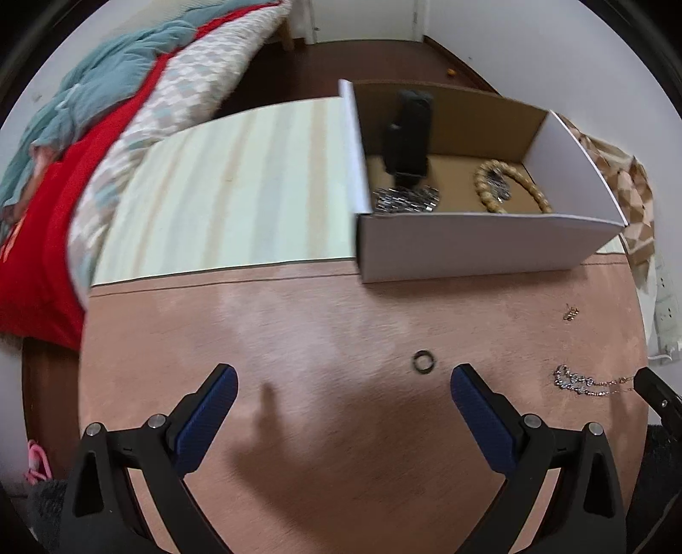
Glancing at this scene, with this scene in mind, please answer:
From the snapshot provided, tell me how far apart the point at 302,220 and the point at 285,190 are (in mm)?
34

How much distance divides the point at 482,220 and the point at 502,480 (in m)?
0.154

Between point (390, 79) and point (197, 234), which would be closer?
point (197, 234)

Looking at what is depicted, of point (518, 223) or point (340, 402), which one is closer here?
point (518, 223)

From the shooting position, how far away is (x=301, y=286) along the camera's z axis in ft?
0.523

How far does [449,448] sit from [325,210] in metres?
0.174

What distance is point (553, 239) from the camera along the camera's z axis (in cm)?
10.8

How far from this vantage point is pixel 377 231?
0.101 metres

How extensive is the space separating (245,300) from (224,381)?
0.231 ft

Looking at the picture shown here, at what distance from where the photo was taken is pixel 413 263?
5.18 inches

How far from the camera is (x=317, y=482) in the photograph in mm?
118

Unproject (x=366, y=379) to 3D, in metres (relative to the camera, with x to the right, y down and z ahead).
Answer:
(0.013, 0.049, 0.138)

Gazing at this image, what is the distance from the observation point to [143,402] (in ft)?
0.444

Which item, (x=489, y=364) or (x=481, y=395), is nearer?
(x=481, y=395)

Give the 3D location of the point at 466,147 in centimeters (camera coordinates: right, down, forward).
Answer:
(10.6, -12.1, 18.1)

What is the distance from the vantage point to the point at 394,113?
0.511 feet

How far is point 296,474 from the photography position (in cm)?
12.0

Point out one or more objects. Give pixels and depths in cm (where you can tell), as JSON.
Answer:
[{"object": "bead bracelet", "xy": [507, 188]}, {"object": "striped cloth", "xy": [222, 200], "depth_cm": 19.0}, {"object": "silver bracelet", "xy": [405, 200]}, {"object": "black strap", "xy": [409, 137], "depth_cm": 12.9}, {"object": "white box", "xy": [469, 243], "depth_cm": 11.2}, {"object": "dark ring", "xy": [423, 362]}]
